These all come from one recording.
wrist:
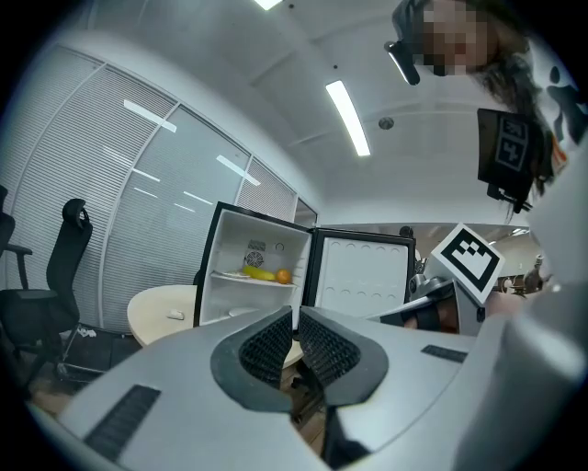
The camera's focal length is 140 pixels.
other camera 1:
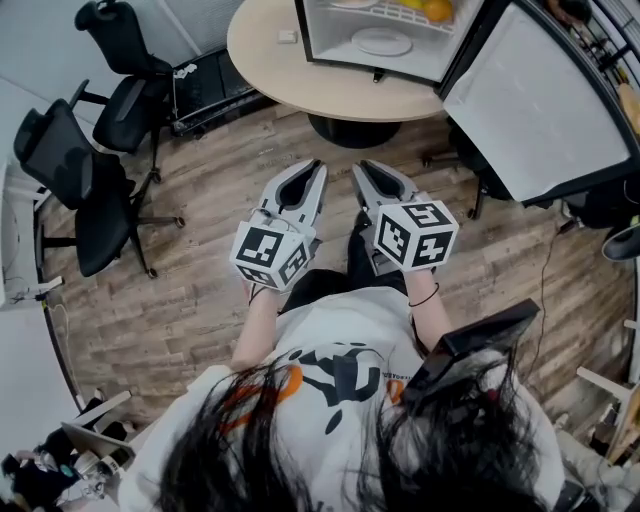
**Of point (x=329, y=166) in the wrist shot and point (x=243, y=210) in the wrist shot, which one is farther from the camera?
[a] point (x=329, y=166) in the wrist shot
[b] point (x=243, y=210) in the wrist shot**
a

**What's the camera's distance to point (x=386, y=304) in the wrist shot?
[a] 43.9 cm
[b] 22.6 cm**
a

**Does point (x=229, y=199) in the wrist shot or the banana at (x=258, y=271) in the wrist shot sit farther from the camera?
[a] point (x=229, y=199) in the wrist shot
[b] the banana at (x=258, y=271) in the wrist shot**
a

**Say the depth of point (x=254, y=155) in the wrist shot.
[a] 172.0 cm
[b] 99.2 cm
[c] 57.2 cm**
a

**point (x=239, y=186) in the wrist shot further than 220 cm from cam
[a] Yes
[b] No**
b

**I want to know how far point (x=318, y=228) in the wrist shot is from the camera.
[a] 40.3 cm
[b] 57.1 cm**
b

